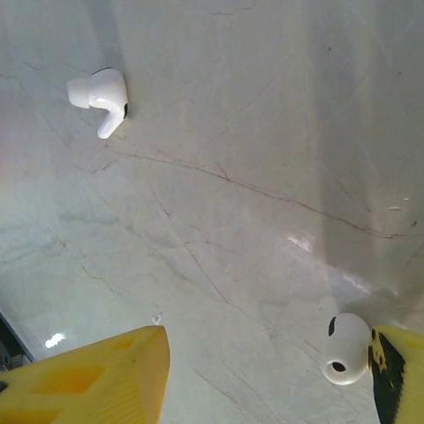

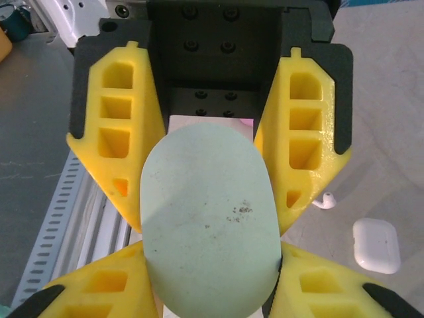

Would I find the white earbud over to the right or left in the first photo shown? Left.
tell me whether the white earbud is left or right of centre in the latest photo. Right.
